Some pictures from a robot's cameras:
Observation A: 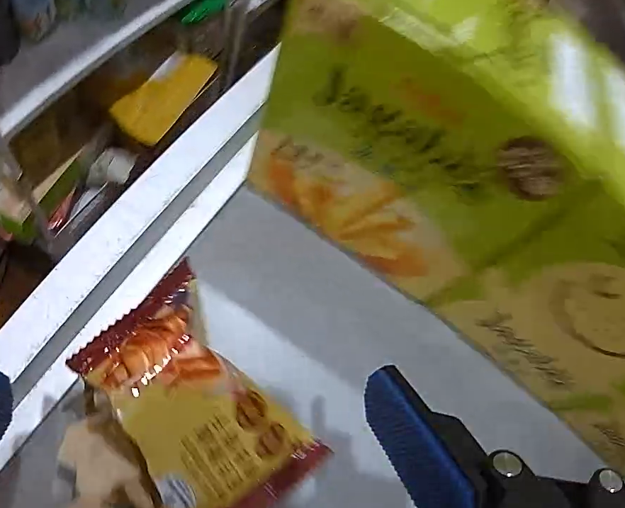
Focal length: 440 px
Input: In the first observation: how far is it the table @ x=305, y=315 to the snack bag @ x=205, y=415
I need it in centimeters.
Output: ~6.9 centimeters
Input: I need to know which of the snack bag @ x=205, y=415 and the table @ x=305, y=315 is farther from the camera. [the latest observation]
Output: the table
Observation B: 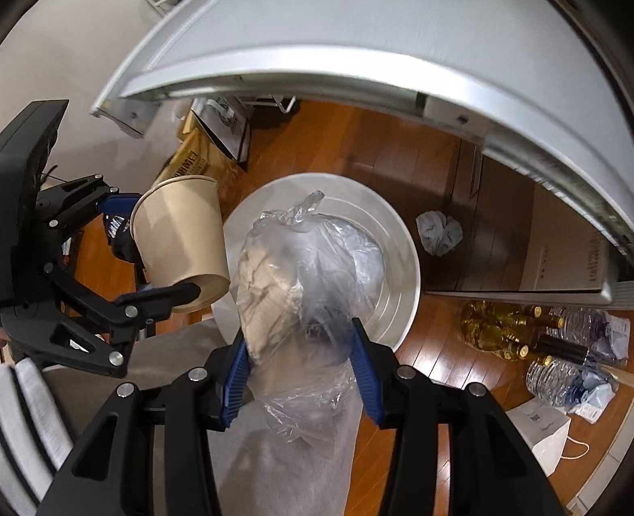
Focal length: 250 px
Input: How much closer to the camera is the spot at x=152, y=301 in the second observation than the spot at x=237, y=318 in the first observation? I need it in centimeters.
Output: 6.2 centimeters
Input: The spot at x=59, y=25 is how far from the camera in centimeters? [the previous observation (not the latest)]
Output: ~46.4 centimeters
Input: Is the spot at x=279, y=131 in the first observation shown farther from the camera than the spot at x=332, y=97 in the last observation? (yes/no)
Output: yes
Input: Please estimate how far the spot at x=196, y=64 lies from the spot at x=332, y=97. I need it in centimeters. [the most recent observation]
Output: ~7.7 centimeters
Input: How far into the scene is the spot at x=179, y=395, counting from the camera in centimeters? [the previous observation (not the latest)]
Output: ~12.3 centimeters
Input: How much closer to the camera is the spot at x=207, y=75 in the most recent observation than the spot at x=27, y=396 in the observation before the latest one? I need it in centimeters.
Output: 4.6 centimeters
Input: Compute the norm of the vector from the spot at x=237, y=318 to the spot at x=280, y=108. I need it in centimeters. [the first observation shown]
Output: ~8.5 centimeters
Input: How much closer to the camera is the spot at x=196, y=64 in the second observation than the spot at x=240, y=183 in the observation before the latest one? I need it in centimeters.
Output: 10.6 centimeters
